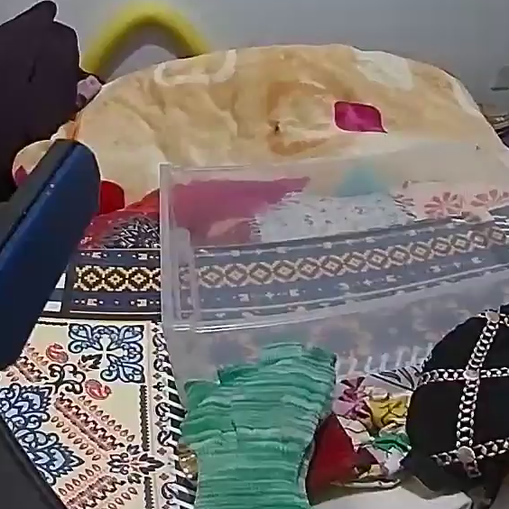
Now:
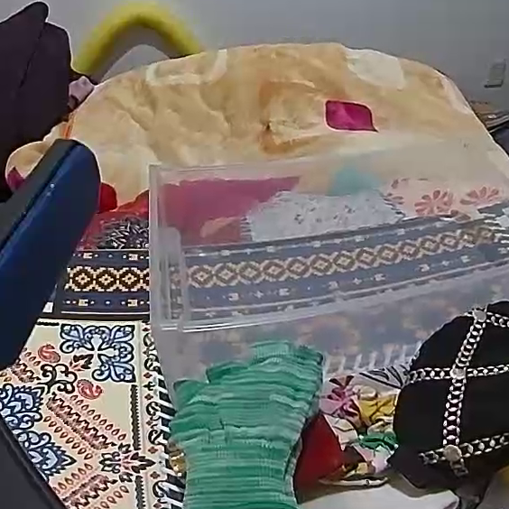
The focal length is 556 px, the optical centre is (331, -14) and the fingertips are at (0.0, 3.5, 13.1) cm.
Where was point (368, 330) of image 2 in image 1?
[380, 332]
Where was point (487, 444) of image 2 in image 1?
[501, 445]
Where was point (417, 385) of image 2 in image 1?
[430, 387]
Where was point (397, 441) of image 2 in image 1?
[410, 443]
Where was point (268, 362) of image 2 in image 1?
[280, 363]
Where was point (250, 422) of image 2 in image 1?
[262, 424]
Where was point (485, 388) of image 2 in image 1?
[499, 389]
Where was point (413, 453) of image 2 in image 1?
[426, 455]
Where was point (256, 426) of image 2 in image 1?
[269, 428]
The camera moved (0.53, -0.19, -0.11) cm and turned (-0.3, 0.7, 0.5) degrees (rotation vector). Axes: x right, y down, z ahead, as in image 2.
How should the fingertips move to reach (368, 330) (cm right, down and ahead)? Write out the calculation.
In image 1: (380, 332)
Lens distortion: too large to triangulate
Depth by eye ≈ 26.5 cm
Right of the camera ≈ 2.1 cm
Down from the camera ≈ 19.1 cm
Offset = (right, down, depth) − fingertips = (2.1, 19.1, 26.5) − (0.0, 3.5, 13.1) = (2.1, 15.6, 13.4) cm
Would closing now pinch that exact spot? no
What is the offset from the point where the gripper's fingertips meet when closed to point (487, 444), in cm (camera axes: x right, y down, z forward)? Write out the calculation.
In image 1: (501, 445)
Lens distortion: too large to triangulate
Depth by eye ≈ 17.8 cm
Right of the camera ≈ 7.0 cm
Down from the camera ≈ 20.5 cm
Offset = (right, down, depth) − fingertips = (7.0, 20.5, 17.8) − (0.0, 3.5, 13.1) = (7.0, 17.0, 4.7) cm
Would closing now pinch that exact spot? no
